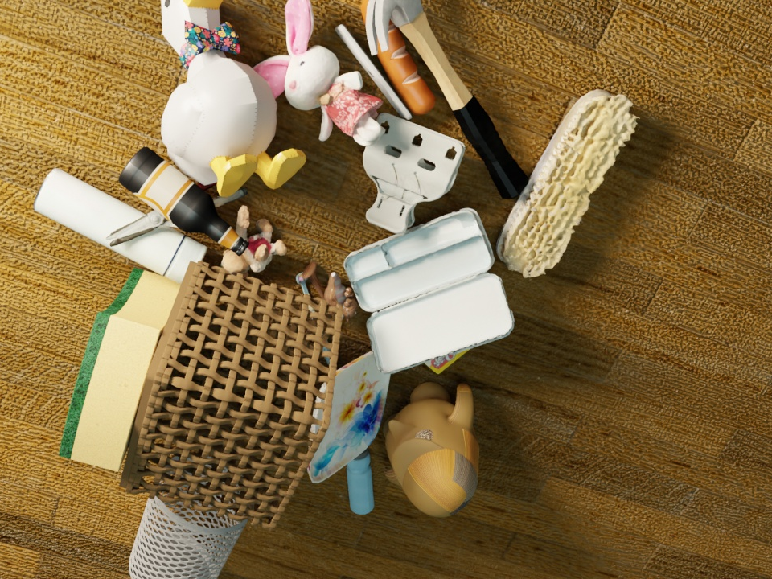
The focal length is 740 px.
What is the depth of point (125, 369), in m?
0.949
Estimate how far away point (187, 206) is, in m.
0.928
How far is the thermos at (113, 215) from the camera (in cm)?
101.2
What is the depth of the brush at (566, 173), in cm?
100.6
